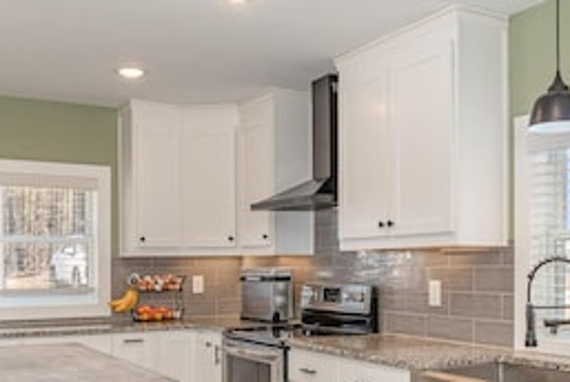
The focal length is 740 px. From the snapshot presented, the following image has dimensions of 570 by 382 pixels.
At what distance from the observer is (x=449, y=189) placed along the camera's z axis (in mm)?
3227

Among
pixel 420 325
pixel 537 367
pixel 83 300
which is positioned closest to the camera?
pixel 537 367

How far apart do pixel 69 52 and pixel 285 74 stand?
121cm

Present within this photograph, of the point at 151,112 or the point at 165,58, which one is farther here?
the point at 151,112

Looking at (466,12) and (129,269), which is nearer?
(466,12)

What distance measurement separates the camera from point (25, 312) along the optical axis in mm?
4856

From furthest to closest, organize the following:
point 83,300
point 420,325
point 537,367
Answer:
point 83,300 > point 420,325 > point 537,367

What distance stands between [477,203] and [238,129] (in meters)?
2.31

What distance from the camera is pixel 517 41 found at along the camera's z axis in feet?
10.9

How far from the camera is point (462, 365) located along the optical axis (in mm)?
2950

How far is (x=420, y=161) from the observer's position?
339 centimetres

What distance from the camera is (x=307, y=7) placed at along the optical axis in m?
3.30

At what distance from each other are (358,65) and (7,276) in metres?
2.69

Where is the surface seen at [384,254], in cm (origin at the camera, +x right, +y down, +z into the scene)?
(56, 36, 413)

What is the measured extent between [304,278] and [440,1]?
227cm

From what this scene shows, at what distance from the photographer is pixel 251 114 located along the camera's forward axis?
5033 mm

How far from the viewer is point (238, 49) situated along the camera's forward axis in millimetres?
3939

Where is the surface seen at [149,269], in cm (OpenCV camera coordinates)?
(-96, 57, 531)

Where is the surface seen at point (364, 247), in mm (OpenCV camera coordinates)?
(413, 295, 3782)

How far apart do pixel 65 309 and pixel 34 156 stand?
1.04 m

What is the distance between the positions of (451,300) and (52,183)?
113 inches

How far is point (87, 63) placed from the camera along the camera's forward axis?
165 inches

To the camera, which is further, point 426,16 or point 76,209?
point 76,209
